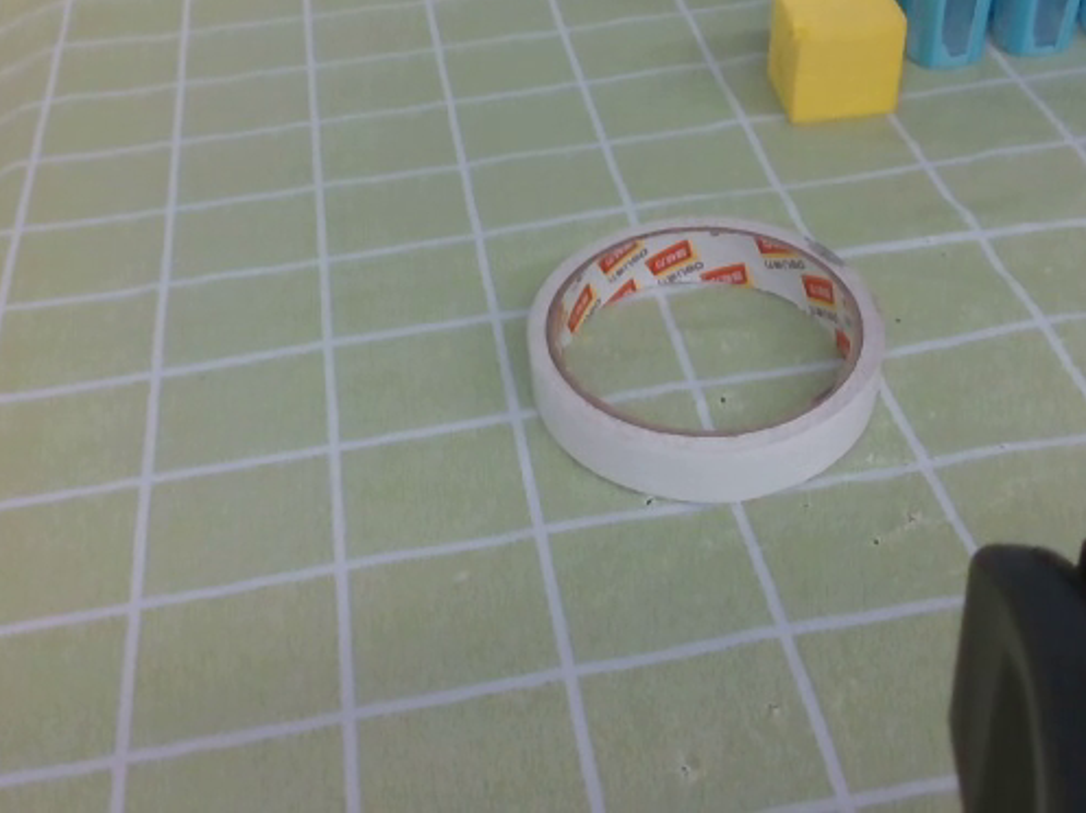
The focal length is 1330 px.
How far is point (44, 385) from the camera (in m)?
0.389
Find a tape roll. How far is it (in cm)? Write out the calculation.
Position in the image: (680, 464)
Edges: (532, 360), (881, 360)
Apparent span = 881 - 532 = 349 px
True span ≈ 9.1 cm
Depth = focal length * true span / apparent span = 1330 * 9.1 / 349 = 34.7 cm
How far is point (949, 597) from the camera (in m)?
0.309
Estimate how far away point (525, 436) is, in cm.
35.8
